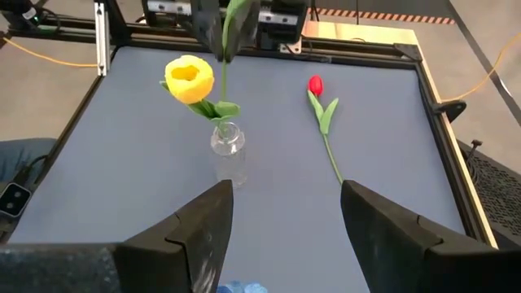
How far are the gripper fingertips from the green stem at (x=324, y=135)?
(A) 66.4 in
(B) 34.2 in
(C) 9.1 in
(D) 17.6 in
D
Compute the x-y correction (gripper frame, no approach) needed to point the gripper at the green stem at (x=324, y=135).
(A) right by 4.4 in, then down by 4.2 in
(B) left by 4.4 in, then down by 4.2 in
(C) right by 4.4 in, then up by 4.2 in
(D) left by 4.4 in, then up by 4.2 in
A
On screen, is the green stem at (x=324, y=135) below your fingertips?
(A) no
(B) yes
A
